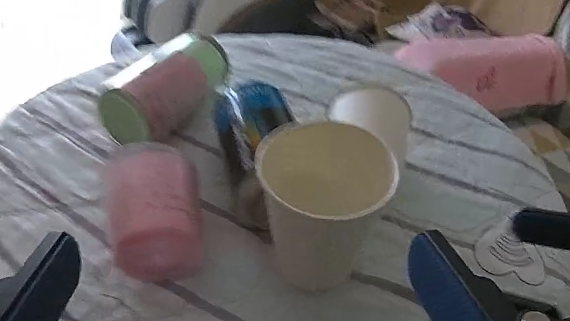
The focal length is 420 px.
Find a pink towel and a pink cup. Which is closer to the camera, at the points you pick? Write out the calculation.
Pink towel: at (503, 72), depth ≈ 91.0 cm
Pink cup: at (155, 212), depth ≈ 22.3 cm
Depths: 22.3 < 91.0
Closer to the camera: pink cup
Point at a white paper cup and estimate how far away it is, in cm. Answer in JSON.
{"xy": [376, 108], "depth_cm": 30.0}
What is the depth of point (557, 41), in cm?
97.1
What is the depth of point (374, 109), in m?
0.30
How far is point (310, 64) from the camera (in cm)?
49.8
